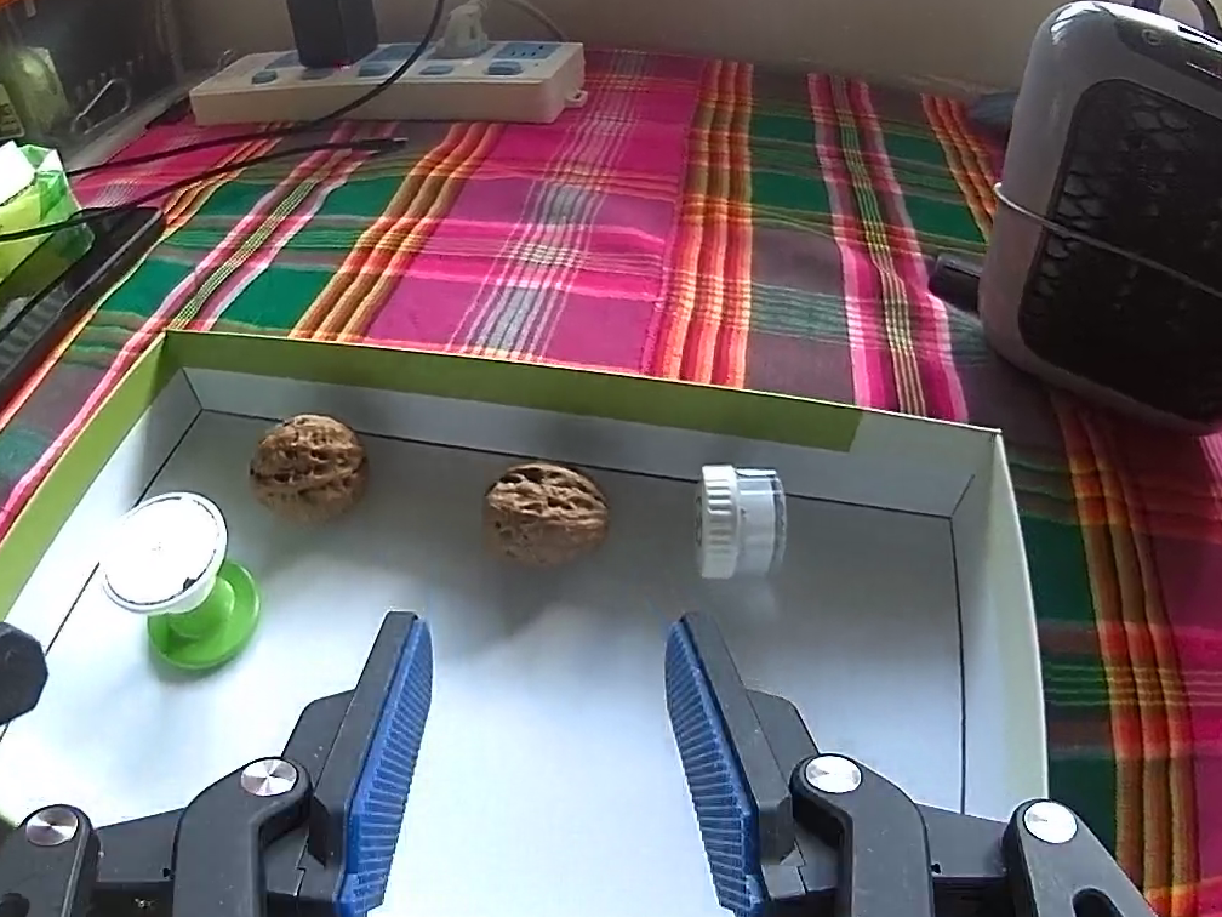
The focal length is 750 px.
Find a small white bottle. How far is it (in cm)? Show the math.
Location: (738, 522)
Opposite edges: (742, 468), (742, 577)
Size in pixels = 577 - 468 = 109 px
Real size: about 2.5 cm
Distance = focal length * real size / size in pixels = 750 * 2.5 / 109 = 17.2 cm
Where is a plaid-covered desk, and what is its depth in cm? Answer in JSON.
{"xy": [609, 215], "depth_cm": 30.1}
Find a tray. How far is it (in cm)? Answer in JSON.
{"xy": [984, 506], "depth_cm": 16.0}
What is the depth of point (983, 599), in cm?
15.2
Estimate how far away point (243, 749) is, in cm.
15.6
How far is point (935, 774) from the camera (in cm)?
13.9
